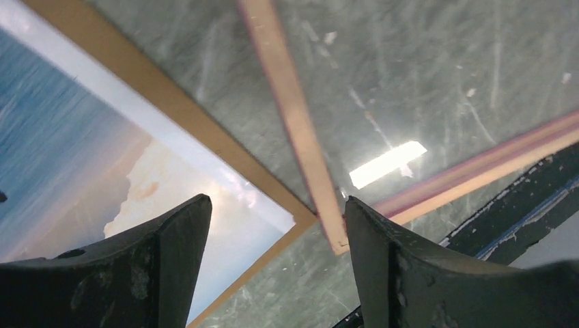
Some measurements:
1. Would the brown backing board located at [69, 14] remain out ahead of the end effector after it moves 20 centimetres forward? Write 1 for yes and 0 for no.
0
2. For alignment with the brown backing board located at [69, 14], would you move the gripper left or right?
left
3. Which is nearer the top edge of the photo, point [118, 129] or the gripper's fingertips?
point [118, 129]
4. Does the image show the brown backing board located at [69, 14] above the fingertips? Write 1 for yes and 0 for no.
1
